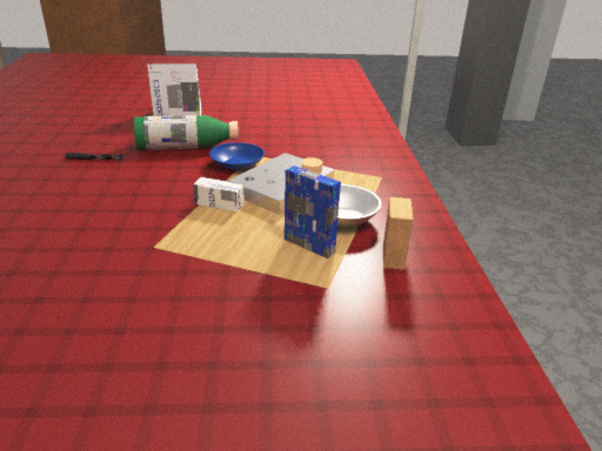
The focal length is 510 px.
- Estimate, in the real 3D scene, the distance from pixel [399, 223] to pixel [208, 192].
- 256 millimeters
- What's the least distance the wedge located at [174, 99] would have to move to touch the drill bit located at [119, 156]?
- 166 millimeters
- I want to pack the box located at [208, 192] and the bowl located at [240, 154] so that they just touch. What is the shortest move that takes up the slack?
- 71 millimeters
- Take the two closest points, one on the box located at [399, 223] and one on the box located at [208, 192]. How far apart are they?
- 191 millimeters
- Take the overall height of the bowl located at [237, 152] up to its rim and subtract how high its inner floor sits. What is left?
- 17 millimeters
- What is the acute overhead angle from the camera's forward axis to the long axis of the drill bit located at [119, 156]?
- 88°
